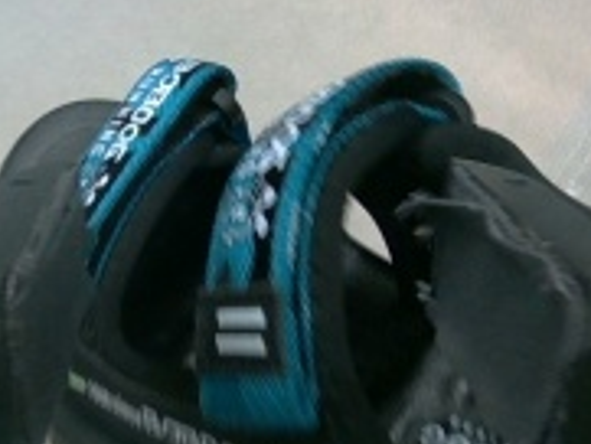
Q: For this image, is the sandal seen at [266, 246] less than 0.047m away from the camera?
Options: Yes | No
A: No
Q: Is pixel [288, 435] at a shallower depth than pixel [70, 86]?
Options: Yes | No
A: Yes
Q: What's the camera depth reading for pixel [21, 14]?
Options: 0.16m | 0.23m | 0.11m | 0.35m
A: 0.23m
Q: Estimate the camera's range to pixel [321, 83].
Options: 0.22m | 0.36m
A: 0.22m
